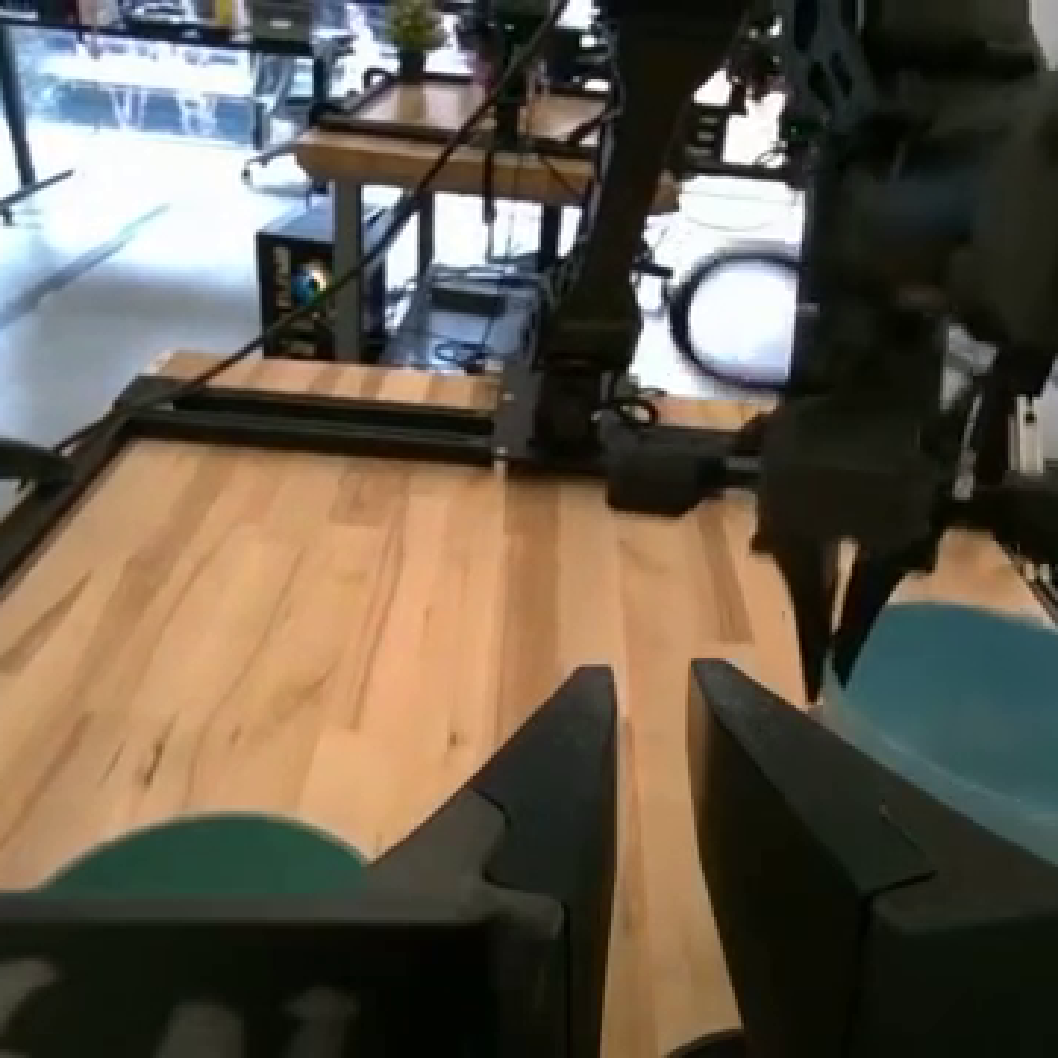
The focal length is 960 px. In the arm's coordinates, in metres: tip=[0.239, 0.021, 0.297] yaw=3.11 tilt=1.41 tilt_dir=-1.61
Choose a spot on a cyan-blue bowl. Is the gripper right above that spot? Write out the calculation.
Cyan-blue bowl: pixel (997, 706)
Going straight down, the gripper lands: below the picture
Error right in the picture ≈ 0.204 m
Error up in the picture ≈ 0.251 m
Picture right, in the arm's axes = (cos(yaw), sin(yaw)) = (cos(3.11), sin(3.11)) = (-1.000, 0.032)
Picture up, in the arm's axes = (-sin(yaw), cos(yaw)) = (-0.032, -1.000)
Move = error right × picture right + error up × picture up = 0.204 × (-1.000, 0.032) + 0.251 × (-0.032, -1.000) = (-0.212, -0.244) m
New position = tip + move = (0.239, 0.021) + (-0.212, -0.244) = (0.027, -0.223) m
Distance to move = √((-0.212)² + (-0.244)²) = 0.323 m
Lined up (within 0.02 m)? 0.323 ≥ 0.02, so no
